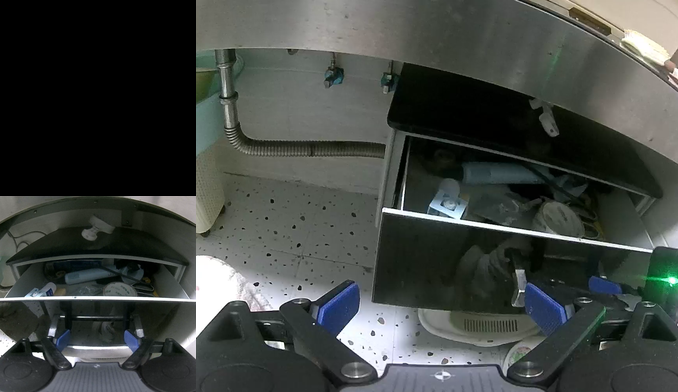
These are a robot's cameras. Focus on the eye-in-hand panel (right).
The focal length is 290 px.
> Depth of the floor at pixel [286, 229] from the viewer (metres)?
0.839 metres
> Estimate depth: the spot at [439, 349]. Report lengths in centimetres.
69.8 centimetres
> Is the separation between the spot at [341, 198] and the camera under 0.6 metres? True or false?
False
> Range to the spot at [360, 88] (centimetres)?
72.3 centimetres
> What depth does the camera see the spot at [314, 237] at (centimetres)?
84.6 centimetres
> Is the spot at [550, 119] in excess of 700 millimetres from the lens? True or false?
False
